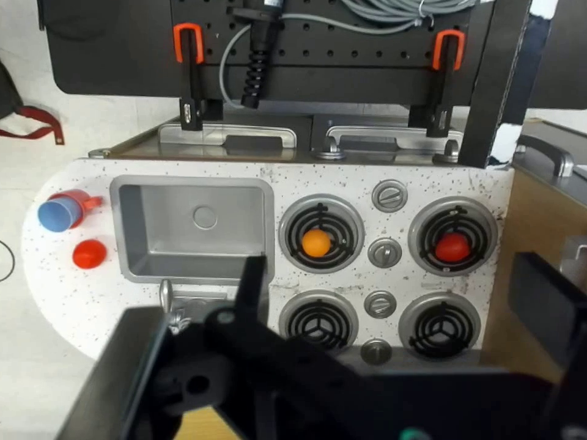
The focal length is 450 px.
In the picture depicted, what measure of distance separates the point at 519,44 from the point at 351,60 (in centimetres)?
16.5

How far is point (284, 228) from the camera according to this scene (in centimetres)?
69.8

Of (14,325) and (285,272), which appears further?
(14,325)

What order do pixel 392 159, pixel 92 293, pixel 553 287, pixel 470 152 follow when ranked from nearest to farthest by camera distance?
pixel 553 287, pixel 470 152, pixel 392 159, pixel 92 293

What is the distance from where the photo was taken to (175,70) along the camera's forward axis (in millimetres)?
478

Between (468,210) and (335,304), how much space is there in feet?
0.836

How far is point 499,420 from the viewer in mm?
80

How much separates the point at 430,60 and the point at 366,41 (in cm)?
6.9

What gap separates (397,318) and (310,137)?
1.125ft

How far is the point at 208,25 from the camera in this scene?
1.510 ft

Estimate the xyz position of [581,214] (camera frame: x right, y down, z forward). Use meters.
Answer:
(0.318, -0.006, 0.481)

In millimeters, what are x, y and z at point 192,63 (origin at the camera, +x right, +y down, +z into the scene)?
(-102, -159, 461)

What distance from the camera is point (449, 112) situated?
452mm

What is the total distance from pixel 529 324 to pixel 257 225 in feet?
2.135

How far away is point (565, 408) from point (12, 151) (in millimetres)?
1486

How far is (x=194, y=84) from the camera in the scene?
464 millimetres

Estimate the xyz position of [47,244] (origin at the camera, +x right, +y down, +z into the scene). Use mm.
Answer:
(-400, 40, 750)

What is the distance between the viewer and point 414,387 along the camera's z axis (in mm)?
90

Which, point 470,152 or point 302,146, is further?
point 302,146

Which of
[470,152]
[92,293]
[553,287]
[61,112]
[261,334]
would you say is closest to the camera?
[261,334]

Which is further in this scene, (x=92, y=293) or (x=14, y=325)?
(x=14, y=325)

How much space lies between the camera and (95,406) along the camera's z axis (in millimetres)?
86

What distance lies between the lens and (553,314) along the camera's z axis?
13.0cm
